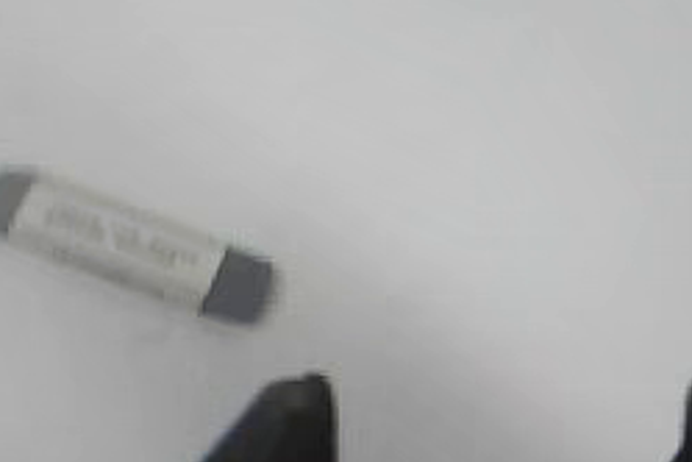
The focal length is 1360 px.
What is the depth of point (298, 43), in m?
0.328
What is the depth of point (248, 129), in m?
0.317
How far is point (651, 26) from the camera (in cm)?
35.2
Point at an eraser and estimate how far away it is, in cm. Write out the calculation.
Location: (129, 249)
Endpoints: (115, 282), (142, 209)
Size in pixels = sqrt((142 - 115)^2 + (282 - 209)^2) = 78 px
Real size: about 1.7 cm
Distance = focal length * real size / size in pixels = 1360 * 1.7 / 78 = 29.6 cm
